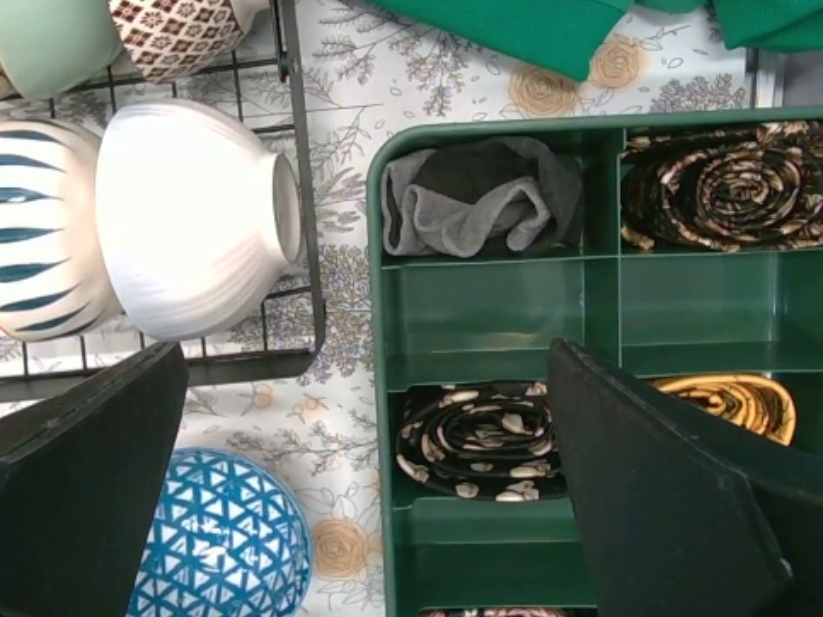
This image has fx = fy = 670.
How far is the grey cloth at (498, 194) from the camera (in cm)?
32.2
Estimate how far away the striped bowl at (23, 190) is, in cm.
30.7
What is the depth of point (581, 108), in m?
0.378
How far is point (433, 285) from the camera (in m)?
0.390
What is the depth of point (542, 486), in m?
0.332
